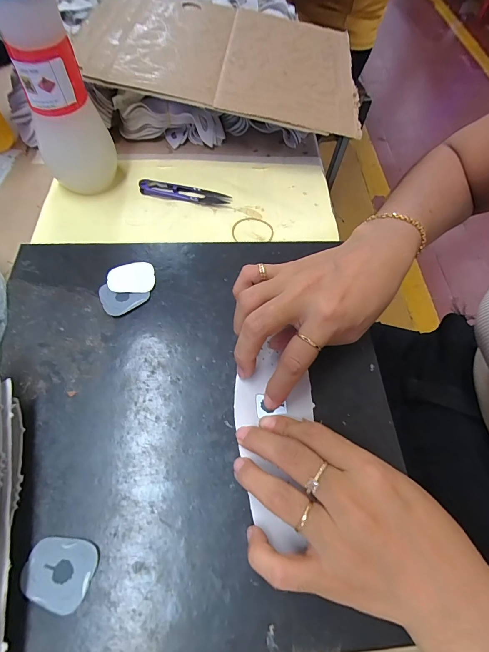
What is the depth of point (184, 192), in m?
0.363
